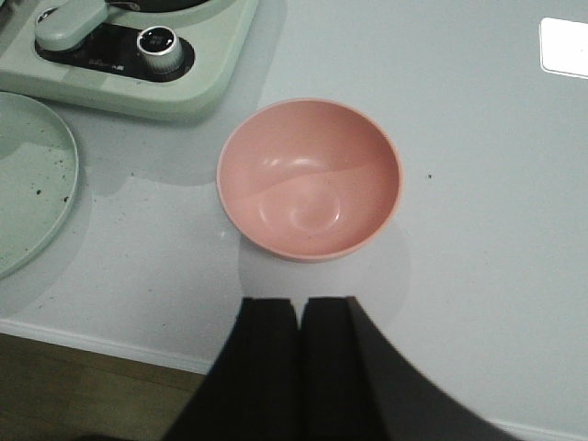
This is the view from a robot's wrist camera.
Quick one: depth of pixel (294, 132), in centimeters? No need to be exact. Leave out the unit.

35

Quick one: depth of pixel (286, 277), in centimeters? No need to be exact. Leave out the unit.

34

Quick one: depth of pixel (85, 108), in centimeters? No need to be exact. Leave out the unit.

41

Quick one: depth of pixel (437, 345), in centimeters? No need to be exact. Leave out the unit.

32

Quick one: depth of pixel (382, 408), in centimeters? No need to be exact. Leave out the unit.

7

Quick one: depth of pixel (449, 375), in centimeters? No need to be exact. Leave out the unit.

31

